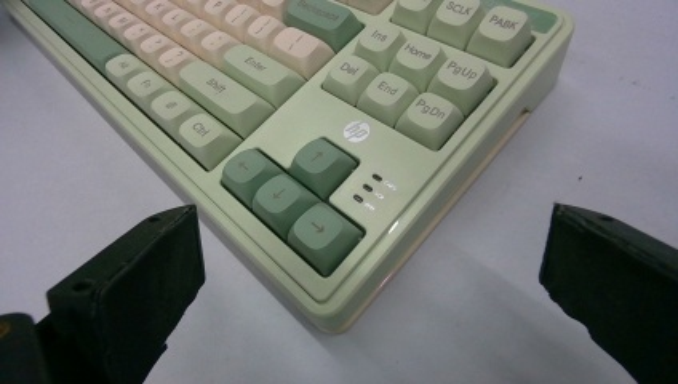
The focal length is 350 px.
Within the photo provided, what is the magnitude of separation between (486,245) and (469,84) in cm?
5.9

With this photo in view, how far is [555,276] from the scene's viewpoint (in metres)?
0.08

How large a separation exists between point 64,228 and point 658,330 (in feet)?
0.68

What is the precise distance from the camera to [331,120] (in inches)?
5.29

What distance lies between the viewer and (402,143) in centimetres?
12.3

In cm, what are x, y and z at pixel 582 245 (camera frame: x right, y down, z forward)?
(5.2, 1.1, 7.3)

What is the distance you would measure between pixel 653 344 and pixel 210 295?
12.7 cm

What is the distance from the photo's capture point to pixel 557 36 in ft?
0.44

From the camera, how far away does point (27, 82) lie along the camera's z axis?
225 mm

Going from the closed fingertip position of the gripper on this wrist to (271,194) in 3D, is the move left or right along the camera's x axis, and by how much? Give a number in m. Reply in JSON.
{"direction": "left", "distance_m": 0.031}

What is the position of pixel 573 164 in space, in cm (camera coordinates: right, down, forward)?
(9.5, -1.1, 14.0)

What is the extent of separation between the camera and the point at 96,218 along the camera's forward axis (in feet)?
0.52

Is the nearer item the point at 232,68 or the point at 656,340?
the point at 656,340

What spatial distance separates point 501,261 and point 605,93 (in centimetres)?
9.8

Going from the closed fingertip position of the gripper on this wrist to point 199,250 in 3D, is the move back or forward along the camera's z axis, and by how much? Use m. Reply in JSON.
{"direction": "back", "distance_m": 0.023}

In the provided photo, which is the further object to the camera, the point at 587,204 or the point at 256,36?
the point at 256,36

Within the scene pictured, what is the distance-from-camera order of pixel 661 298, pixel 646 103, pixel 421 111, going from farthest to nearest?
pixel 646 103, pixel 421 111, pixel 661 298

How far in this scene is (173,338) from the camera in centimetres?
12.6

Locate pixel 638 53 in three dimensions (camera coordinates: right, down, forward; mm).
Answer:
(142, -65, 164)

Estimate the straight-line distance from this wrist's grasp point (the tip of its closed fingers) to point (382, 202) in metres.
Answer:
0.007

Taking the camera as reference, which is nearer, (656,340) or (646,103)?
(656,340)

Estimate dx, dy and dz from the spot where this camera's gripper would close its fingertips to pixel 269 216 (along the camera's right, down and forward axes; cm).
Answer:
(-3.1, 0.2, 0.2)

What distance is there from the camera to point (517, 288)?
0.12 meters

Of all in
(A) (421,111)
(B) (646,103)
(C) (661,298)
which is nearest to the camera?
(C) (661,298)

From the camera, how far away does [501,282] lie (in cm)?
12.1

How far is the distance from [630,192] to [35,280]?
0.24m

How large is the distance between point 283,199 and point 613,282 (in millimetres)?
87
